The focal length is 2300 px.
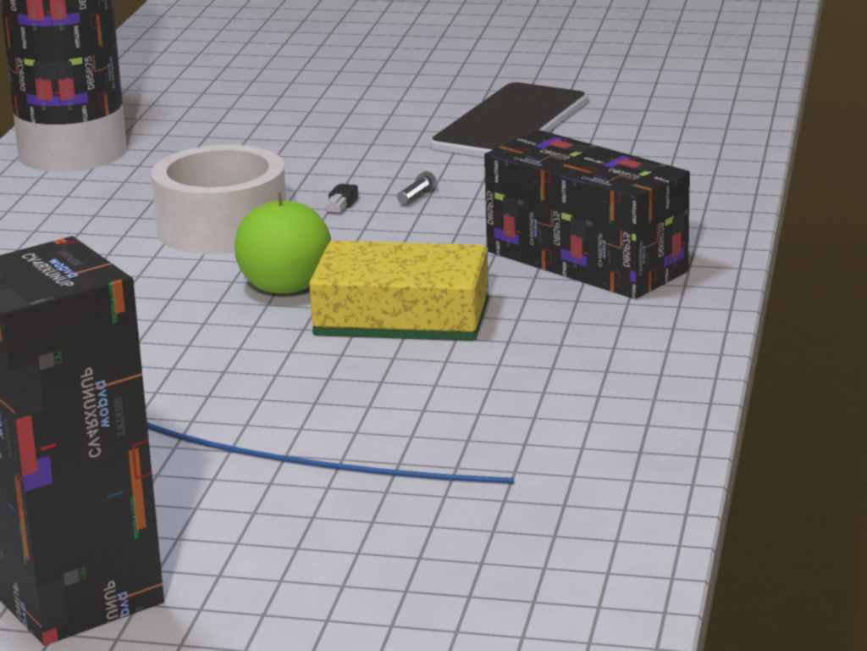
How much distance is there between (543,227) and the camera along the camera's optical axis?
1618 millimetres

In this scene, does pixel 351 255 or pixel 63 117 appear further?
pixel 63 117

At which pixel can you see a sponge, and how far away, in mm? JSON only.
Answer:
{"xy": [400, 291], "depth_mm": 1522}

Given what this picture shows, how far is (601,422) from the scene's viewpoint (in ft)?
4.658

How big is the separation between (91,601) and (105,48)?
27.88 inches

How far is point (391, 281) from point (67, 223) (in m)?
0.334

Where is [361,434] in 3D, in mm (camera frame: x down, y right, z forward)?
(67, -45, 1416)

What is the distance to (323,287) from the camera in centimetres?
152.9

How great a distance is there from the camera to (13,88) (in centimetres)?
183.4

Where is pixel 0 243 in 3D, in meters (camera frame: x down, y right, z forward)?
(-0.061, -0.322, 1.710)

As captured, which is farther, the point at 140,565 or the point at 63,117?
the point at 63,117

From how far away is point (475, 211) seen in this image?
1.737 meters

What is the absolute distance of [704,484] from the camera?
1345 millimetres

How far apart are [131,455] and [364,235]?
53.0 cm

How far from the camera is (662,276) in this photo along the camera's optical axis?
159.9cm

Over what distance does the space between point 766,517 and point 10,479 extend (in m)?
1.730

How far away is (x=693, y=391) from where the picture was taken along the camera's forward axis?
1454mm

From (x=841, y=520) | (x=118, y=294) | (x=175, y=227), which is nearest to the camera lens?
(x=118, y=294)
